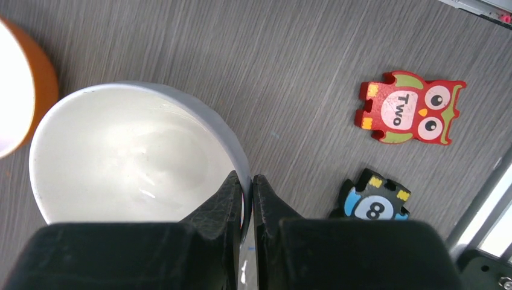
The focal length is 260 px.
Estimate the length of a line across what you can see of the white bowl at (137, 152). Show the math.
Actual size: about 10.9 cm
Edge pixels: (31, 148), (247, 163)
Size in the image = sqrt((247 - 31)^2 + (163 - 148)^2) = 217 px
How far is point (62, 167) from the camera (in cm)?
14.2
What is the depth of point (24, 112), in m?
0.195
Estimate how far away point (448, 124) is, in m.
0.194
